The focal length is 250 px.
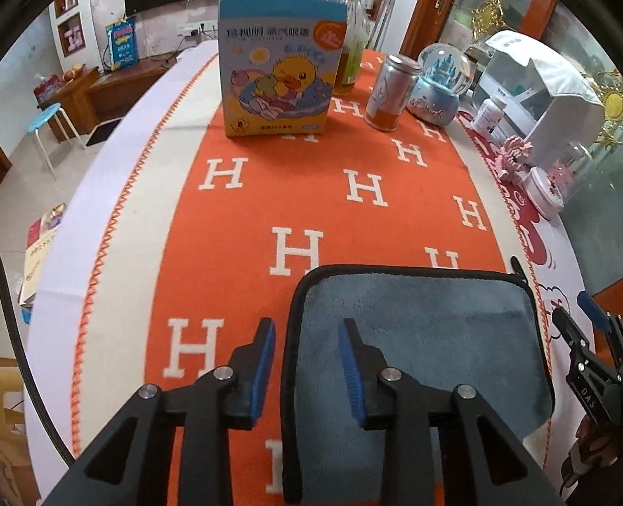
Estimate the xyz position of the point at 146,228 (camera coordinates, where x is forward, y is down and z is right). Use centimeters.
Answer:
(20.5, -2.5, -15.8)

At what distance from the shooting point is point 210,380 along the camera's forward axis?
0.235 ft

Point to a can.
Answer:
(390, 92)

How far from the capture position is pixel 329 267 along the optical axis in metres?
0.202

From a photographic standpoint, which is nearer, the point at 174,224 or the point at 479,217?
the point at 174,224

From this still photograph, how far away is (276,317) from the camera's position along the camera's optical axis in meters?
0.189

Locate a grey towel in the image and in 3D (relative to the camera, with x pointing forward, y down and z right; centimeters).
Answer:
(421,337), at (18.5, 6.8, 9.0)

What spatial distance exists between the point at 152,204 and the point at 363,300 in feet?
0.726

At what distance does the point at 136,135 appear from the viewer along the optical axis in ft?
0.873

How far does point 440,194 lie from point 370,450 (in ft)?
0.949

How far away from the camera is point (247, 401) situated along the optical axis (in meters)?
0.069

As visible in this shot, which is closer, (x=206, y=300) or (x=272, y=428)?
(x=272, y=428)

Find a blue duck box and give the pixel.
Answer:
(278, 65)

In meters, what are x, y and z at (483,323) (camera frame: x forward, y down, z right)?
(0.201, 0.068, 0.170)

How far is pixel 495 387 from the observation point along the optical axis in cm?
16.7

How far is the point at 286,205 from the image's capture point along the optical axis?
24.0 centimetres

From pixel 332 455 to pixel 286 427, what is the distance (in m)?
0.040

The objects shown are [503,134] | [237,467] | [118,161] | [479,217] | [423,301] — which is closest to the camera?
[237,467]

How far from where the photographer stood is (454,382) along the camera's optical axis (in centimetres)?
16.9

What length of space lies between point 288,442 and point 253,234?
0.562 ft
